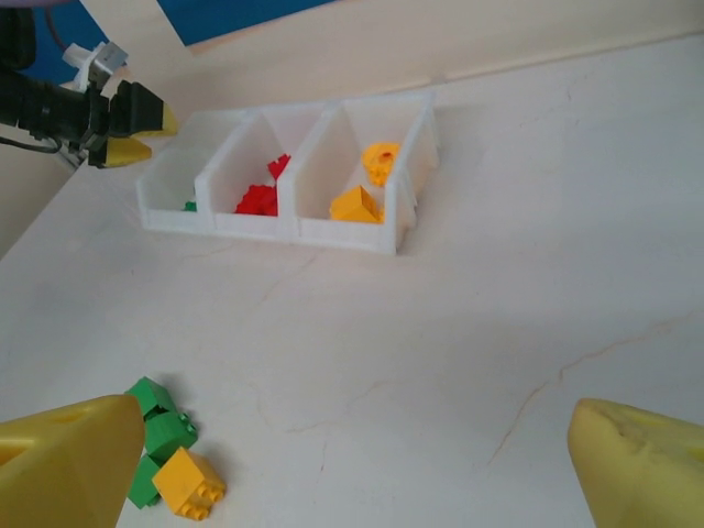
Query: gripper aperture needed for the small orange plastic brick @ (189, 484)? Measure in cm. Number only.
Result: 4.9
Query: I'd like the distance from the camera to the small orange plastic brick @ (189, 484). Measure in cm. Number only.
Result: 32.0
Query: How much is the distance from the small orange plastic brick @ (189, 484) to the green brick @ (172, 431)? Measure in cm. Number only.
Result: 5.7
